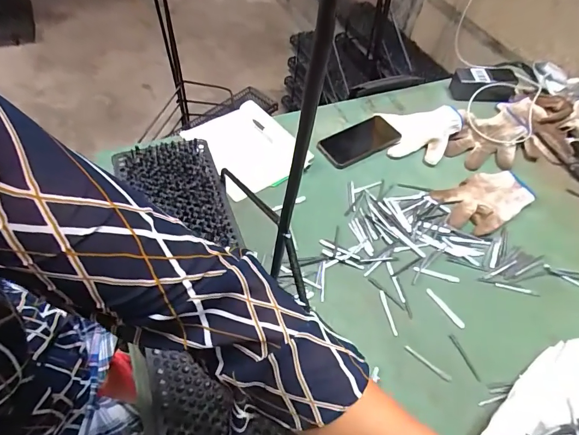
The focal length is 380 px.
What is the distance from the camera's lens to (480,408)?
47.3cm

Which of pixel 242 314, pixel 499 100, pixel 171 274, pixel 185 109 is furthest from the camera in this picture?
pixel 185 109

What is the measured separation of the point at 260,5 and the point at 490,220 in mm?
2339

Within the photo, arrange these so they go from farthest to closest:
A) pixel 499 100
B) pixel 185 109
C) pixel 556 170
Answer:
pixel 185 109 > pixel 499 100 > pixel 556 170

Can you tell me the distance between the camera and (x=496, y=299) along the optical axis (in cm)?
57.0

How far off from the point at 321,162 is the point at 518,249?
36.5 centimetres

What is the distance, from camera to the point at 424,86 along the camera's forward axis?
2.888ft

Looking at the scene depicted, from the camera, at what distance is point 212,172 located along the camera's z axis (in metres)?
0.59

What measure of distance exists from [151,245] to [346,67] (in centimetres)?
127.4

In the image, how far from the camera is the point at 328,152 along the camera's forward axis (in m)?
0.72

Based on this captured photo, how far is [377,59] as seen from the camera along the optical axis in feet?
4.31

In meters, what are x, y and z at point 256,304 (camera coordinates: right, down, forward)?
(-0.023, 0.061, 0.264)

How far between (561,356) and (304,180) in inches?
17.86

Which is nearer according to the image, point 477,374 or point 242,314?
point 242,314

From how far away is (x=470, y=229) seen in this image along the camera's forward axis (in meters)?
0.63

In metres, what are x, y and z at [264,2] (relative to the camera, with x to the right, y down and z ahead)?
(-0.159, -1.374, 2.408)

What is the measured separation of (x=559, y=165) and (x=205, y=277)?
0.79m

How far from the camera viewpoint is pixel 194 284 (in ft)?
0.79

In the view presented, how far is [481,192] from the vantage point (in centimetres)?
68.9

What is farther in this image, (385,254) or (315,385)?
(385,254)

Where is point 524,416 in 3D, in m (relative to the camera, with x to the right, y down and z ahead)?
(0.269, 0.228, 0.432)

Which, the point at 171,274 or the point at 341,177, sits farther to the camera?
the point at 341,177

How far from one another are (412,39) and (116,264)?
1501 millimetres
